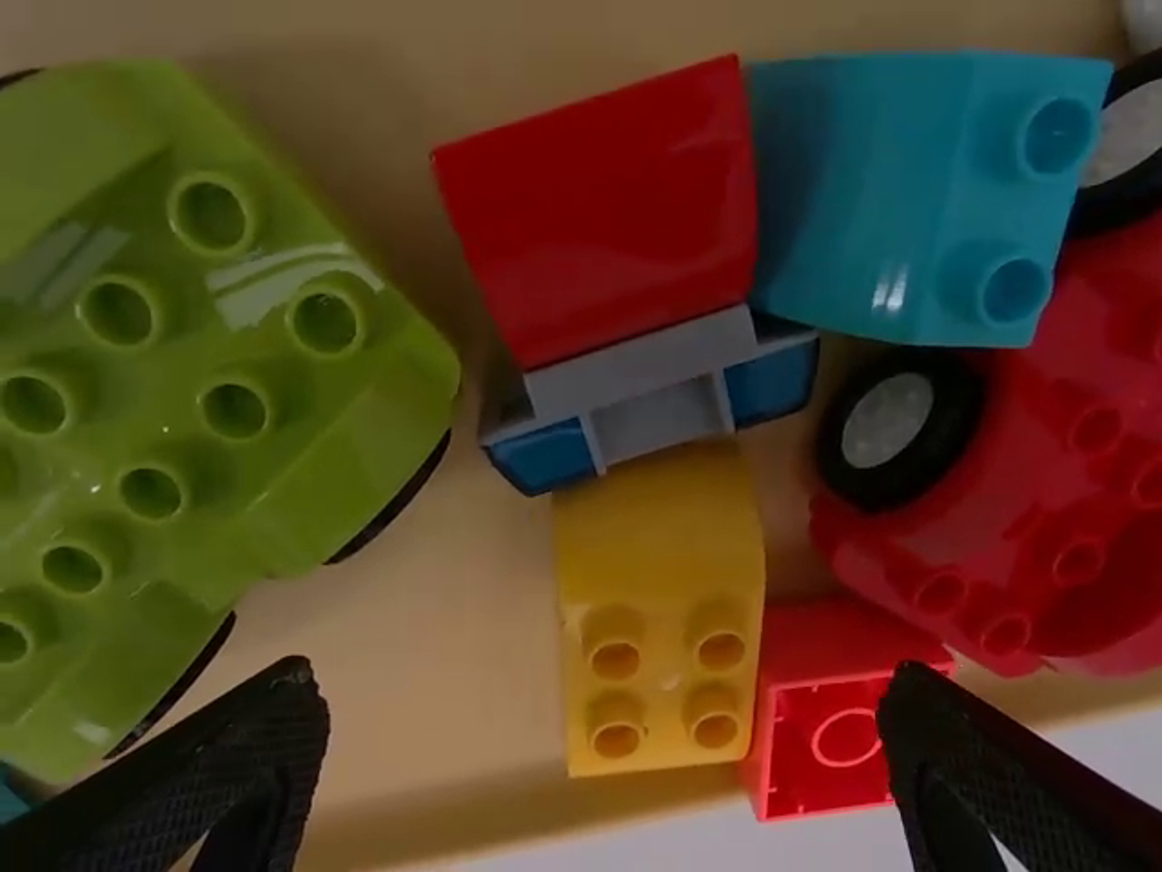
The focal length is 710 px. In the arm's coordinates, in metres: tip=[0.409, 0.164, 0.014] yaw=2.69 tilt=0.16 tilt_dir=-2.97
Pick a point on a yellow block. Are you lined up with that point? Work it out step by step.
Yellow block: at (659, 607)
Going straight down, the gripper lands at: (588, 639)
Offset right in the picture ≈ 0.012 m
Offset up in the picture ≈ 0.003 m
Picture right, in the arm's axes = (cos(yaw), sin(yaw)) = (cos(2.69), sin(2.69)) = (-0.900, 0.436)
Picture up, in the arm's axes = (-sin(yaw), cos(yaw)) = (-0.436, -0.900)
Move = offset right * picture right + offset up * picture up = 0.012 * (-0.900, 0.436) + 0.003 * (-0.436, -0.900) = (-0.012, 0.003) m
Target = tip + move = (0.409, 0.164) + (-0.012, 0.003) = (0.397, 0.167) m
Distance to move = sqrt((-0.012)^2 + 0.003^2) = 0.012 m
Lined up (within 0.02 m)? 0.012 < 0.02, so yes
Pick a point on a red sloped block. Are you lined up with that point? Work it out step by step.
Red sloped block: at (607, 209)
Going straight down, the gripper lands at: (588, 639)
Offset right in the picture ≈ 0.002 m
Offset up in the picture ≈ 0.062 m
Picture right, in the arm's axes = (cos(yaw), sin(yaw)) = (cos(2.69), sin(2.69)) = (-0.900, 0.436)
Picture up, in the arm's axes = (-sin(yaw), cos(yaw)) = (-0.436, -0.900)
Move = offset right * picture right + offset up * picture up = 0.002 * (-0.900, 0.436) + 0.062 * (-0.436, -0.900) = (-0.029, -0.055) m
Target = tip + move = (0.409, 0.164) + (-0.029, -0.055) = (0.380, 0.109) m
Distance to move = sqrt((-0.029)^2 + (-0.055)^2) = 0.062 m
Lined up (within 0.02 m)? 0.062 >= 0.02, so no
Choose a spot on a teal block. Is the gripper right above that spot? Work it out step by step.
Teal block: at (925, 191)
Going straight down, the gripper lands at: (588, 639)
Offset right in the picture ≈ 0.038 m
Offset up in the picture ≈ 0.064 m
Picture right, in the arm's axes = (cos(yaw), sin(yaw)) = (cos(2.69), sin(2.69)) = (-0.900, 0.436)
Picture up, in the arm's axes = (-sin(yaw), cos(yaw)) = (-0.436, -0.900)
Move = offset right * picture right + offset up * picture up = 0.038 * (-0.900, 0.436) + 0.064 * (-0.436, -0.900) = (-0.062, -0.041) m
Target = tip + move = (0.409, 0.164) + (-0.062, -0.041) = (0.347, 0.123) m
Distance to move = sqrt((-0.062)^2 + (-0.041)^2) = 0.074 m
Lined up (within 0.02 m)? 0.074 >= 0.02, so no
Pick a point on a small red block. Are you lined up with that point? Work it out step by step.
Small red block: at (827, 718)
Going straight down, the gripper lands at: (588, 639)
Offset right in the picture ≈ 0.041 m
Offset up in the picture ≈ -0.020 m
Picture right, in the arm's axes = (cos(yaw), sin(yaw)) = (cos(2.69), sin(2.69)) = (-0.900, 0.436)
Picture up, in the arm's axes = (-sin(yaw), cos(yaw)) = (-0.436, -0.900)
Move = offset right * picture right + offset up * picture up = 0.041 * (-0.900, 0.436) + (-0.020) * (-0.436, -0.900) = (-0.028, 0.036) m
Target = tip + move = (0.409, 0.164) + (-0.028, 0.036) = (0.381, 0.200) m
Distance to move = sqrt((-0.028)^2 + 0.036^2) = 0.046 m
Lined up (within 0.02 m)? 0.046 >= 0.02, so no
